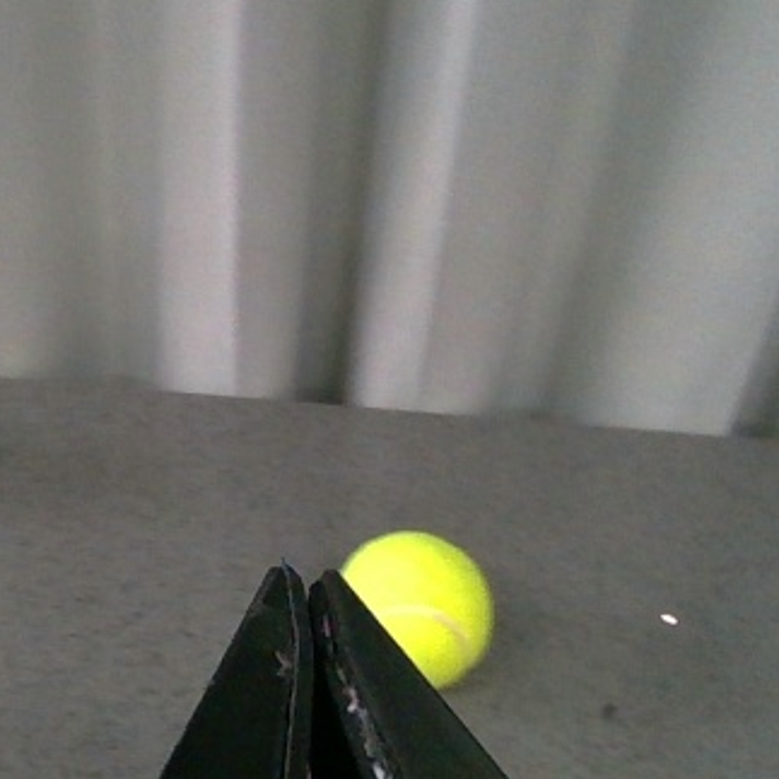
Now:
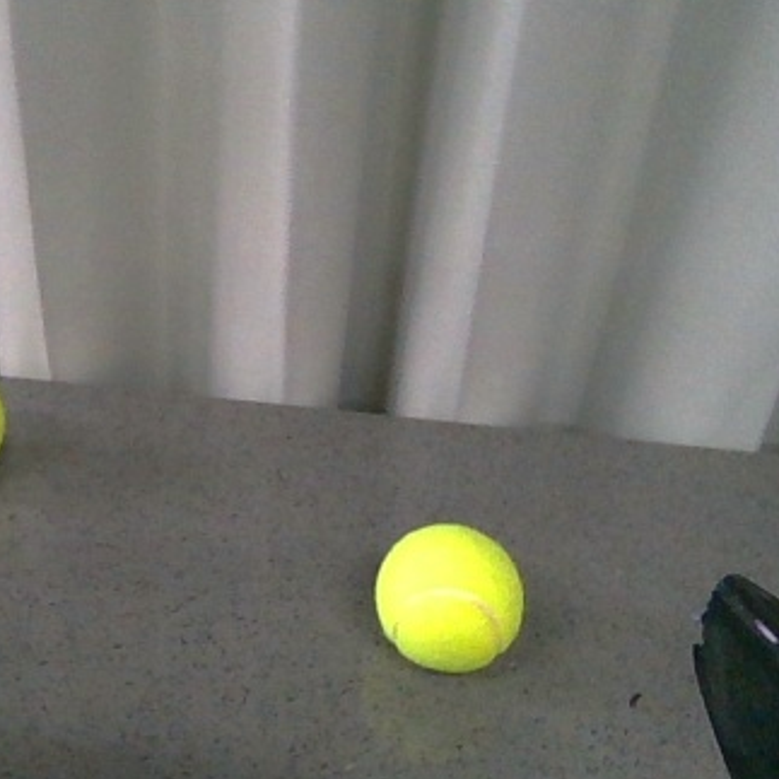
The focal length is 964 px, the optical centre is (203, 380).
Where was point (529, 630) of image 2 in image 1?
[496, 640]
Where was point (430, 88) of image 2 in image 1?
[384, 59]
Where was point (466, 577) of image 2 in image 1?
[430, 591]
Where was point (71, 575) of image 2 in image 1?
[9, 592]
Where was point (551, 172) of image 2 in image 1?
[513, 148]
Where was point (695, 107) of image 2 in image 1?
[663, 77]
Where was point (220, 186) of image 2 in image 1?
[163, 168]
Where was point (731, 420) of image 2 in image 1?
[701, 404]
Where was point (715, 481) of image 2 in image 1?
[684, 468]
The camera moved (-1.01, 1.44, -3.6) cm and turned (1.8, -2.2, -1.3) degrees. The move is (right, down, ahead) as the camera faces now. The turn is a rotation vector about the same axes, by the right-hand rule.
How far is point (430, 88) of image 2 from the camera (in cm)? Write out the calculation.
Same point in image 1: (384, 59)
Lens distortion: small
Without the rotation = (384, 59) rotated by (-1.8, 2.2, 1.3) degrees = (428, 94)
Parallax in y = 94 - 88 = 6 px, too small to triangulate
Depth by eye ≈ 57.3 cm
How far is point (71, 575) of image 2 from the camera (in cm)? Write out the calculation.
Same point in image 1: (9, 592)
Lens distortion: small
Without the rotation = (9, 592) rotated by (-1.8, 2.2, 1.3) degrees = (41, 618)
Parallax in y = 618 - 575 = 43 px
Pixels from centre = 618 - 380 = 238 px
Depth = (focal length × move down - pixels from centre × move ahead) / parallax = (964 × 1.44 - 238 × (-3.6)) / 43 = (1388.16 - (-856.8)) / 43 = 2244.96 / 43 = 52.2 cm
